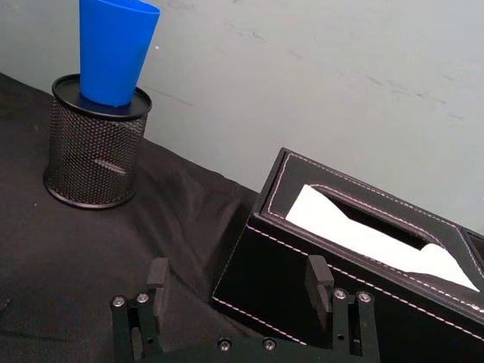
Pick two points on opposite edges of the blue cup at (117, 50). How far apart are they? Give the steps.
Real size ≈ 5.1 cm
Endpoints: (80, 39), (143, 59)
Size in the image = √((143 − 80)² + (59 − 39)²) = 66 px
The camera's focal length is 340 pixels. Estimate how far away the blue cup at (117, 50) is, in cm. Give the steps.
Depth = focal length × real size / size in the image = 340 × 5.1 / 66 = 26.3 cm
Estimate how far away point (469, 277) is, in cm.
22.9
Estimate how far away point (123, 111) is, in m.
0.283
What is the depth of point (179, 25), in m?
0.680
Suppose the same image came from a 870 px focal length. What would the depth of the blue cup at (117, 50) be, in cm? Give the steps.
Depth = focal length × real size / size in the image = 870 × 5.1 / 66 = 67.2 cm
